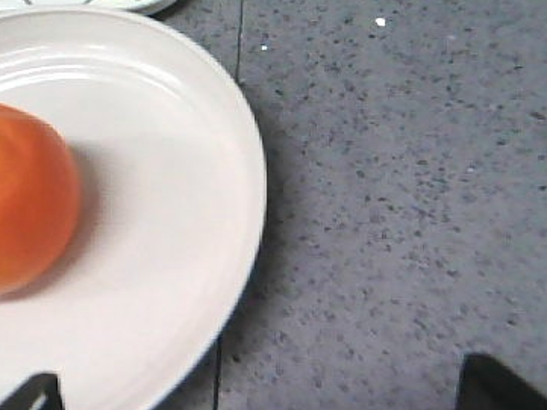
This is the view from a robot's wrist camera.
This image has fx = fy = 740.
Are the camera and pixel (253, 342) separated by more than 500 mm? (Y/N)
N

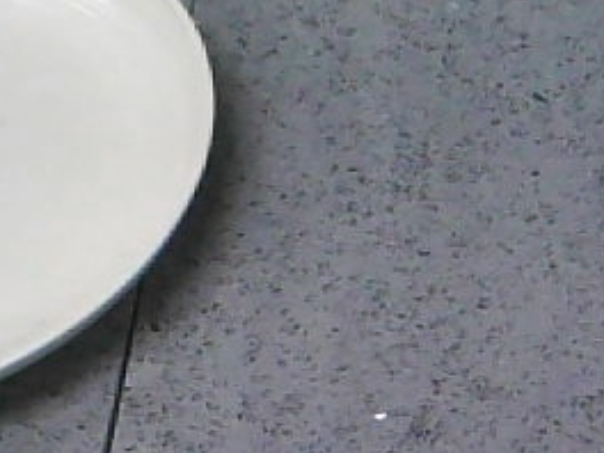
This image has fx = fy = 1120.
Are the camera and pixel (342, 140) separated by more than 280 mm? (Y/N)
Y

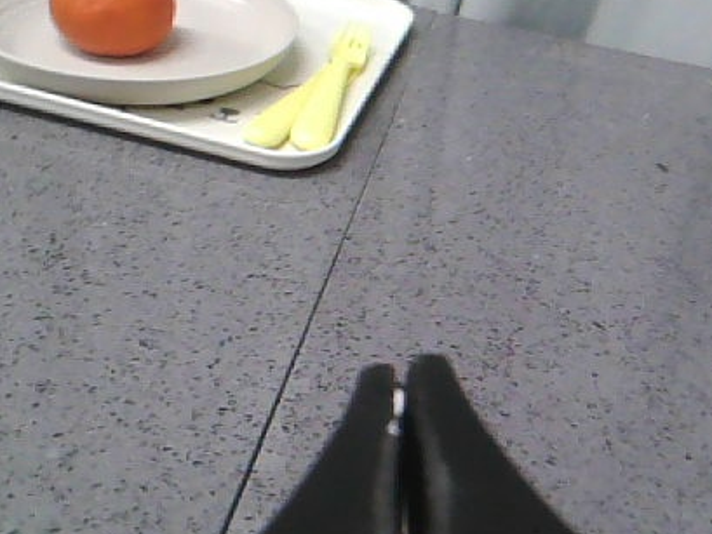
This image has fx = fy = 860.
Are the camera and pixel (643, 373) separated by more than 700 mm? (Y/N)
N

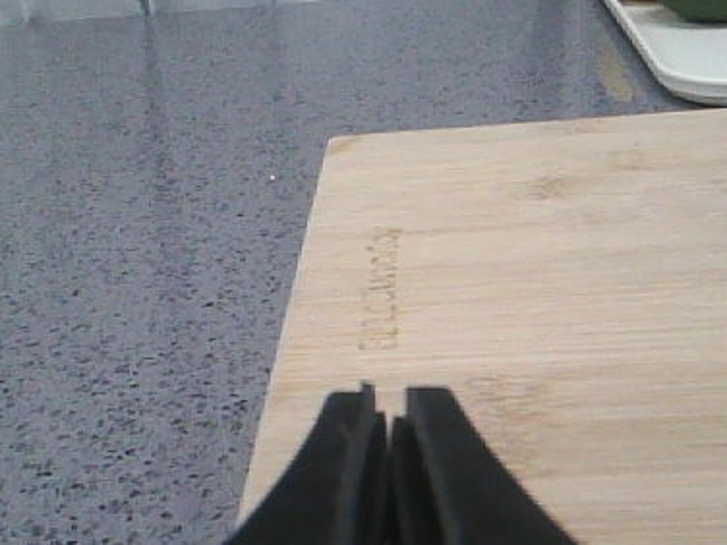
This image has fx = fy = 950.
Are the camera and pixel (41, 153) separated by more than 670 mm? (Y/N)
N

